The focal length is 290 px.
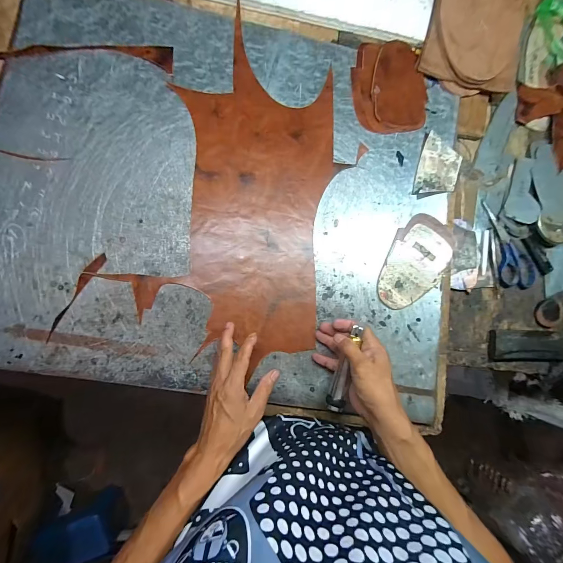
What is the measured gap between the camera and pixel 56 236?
1.460 feet

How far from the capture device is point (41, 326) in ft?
1.412

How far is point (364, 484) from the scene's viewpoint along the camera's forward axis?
314 millimetres

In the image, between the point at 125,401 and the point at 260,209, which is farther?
the point at 125,401

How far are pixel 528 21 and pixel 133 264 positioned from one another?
2.895ft

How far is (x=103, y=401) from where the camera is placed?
4.554 feet

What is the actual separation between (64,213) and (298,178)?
0.371m

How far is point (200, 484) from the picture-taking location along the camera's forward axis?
13.05 inches

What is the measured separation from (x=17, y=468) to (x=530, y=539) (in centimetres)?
190.3

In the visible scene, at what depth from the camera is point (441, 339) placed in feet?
1.616

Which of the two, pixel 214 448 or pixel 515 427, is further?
pixel 515 427

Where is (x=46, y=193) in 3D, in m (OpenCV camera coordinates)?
(-0.360, -0.136, 0.449)

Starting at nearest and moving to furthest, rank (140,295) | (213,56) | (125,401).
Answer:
(140,295), (213,56), (125,401)

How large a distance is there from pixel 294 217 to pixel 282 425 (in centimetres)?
32.0

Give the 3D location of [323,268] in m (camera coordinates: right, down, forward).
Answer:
(0.071, -0.022, 0.489)

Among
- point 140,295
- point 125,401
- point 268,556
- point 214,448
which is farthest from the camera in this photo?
point 125,401

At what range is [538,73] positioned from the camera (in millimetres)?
580

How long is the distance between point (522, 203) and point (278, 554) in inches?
26.36

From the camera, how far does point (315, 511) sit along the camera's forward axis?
10.57 inches

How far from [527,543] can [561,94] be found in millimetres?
1572

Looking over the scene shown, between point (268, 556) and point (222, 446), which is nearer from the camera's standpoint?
point (268, 556)

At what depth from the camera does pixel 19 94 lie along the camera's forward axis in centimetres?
45.2

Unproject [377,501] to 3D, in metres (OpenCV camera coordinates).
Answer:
(0.094, 0.216, 0.288)
